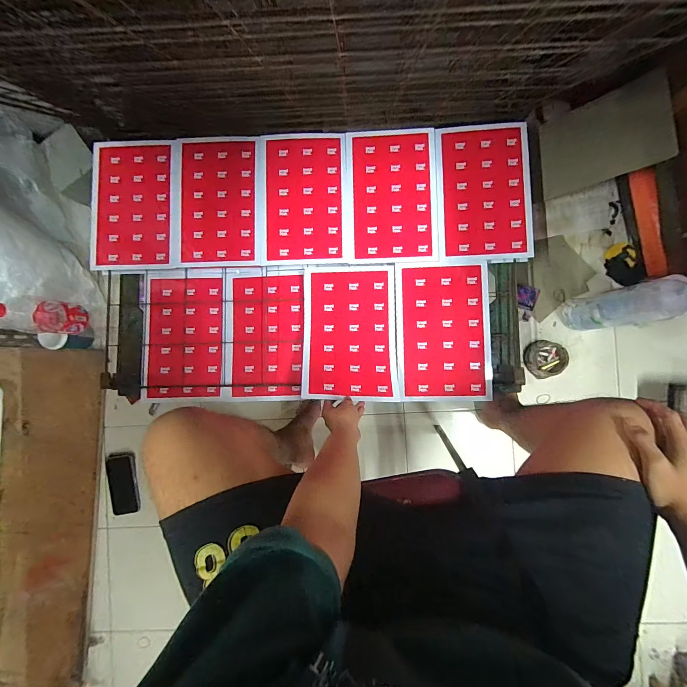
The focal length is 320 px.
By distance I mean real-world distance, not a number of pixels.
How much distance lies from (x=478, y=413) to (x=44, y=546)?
4.716ft

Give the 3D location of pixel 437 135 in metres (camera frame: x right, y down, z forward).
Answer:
(0.229, -0.508, 0.789)

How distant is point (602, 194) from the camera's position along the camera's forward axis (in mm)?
913

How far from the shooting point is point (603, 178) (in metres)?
0.871

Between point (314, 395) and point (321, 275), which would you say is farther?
point (321, 275)

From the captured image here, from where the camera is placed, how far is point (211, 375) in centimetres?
83.0

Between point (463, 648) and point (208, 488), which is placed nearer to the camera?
point (463, 648)

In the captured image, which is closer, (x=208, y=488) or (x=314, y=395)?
(x=208, y=488)

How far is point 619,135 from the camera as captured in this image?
0.812 m

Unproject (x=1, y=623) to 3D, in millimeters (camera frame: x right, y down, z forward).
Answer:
(-1035, 847, 975)

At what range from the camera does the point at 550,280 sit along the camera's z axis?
36.52 inches

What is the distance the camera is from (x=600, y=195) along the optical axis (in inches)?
35.96

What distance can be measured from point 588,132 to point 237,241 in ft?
3.207

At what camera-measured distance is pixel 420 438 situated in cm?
93.5

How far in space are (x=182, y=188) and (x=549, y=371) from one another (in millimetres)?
1097

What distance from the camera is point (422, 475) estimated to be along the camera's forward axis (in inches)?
20.49

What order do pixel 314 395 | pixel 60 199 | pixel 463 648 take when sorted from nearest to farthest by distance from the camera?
pixel 463 648 → pixel 314 395 → pixel 60 199

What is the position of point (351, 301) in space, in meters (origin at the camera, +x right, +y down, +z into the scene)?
(0.019, -0.101, 0.780)

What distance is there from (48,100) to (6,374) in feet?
2.851

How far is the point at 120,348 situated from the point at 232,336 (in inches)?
12.87

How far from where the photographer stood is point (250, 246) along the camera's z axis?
801mm

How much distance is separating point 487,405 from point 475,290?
1.098 feet

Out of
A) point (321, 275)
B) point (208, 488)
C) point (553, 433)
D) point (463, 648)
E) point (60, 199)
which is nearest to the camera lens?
point (463, 648)
